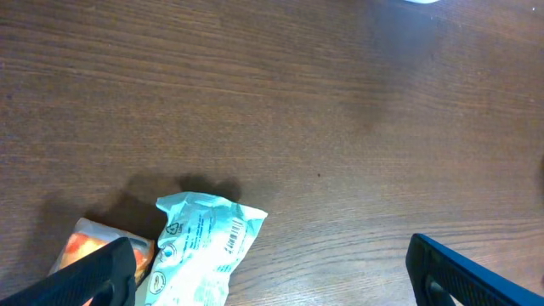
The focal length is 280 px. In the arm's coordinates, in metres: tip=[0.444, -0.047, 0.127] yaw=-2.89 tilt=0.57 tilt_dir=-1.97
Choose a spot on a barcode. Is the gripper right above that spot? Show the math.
Barcode: at (236, 223)
Going straight down, the gripper lands at: (214, 196)
Gap right in the picture ~ 0.014 m
Gap up in the picture ~ -0.018 m
Picture right, in the arm's axes = (cos(yaw), sin(yaw)) = (cos(-2.89), sin(-2.89)) = (-0.969, -0.249)
Picture up, in the arm's axes = (-sin(yaw), cos(yaw)) = (0.249, -0.969)
Move = gap right * picture right + gap up * picture up = 0.014 * (-0.969, -0.249) + (-0.018) * (0.249, -0.969) = (-0.018, 0.014) m
Target = tip + move = (0.444, -0.047) + (-0.018, 0.014) = (0.426, -0.033) m
Length of the move = sqrt((-0.018)**2 + 0.014**2) = 0.023 m
Lined up (within 0.02 m)? 0.023 >= 0.02, so no
